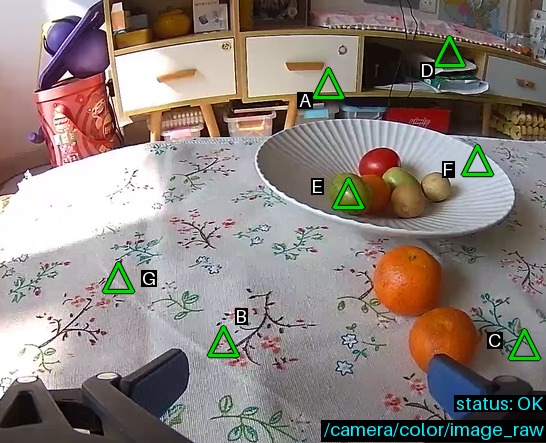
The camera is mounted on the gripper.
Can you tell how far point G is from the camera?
The z-distance from the camera to point G is 24.1 cm.

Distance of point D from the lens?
The z-distance from the camera to point D is 130.3 cm.

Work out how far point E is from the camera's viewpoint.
Point E sits 25.1 cm from the camera.

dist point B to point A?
A straight line from point B to point A would be 112.1 cm long.

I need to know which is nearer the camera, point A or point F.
In the comparison between point A and point F, the closer to the camera is point F.

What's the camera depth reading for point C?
The image puts point C at a depth of 17.4 cm.

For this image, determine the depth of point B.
Seen from the camera, point B lies at a depth of 19.3 cm.

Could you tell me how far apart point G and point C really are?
Straight-line distance, point G to point C: 26.5 cm.

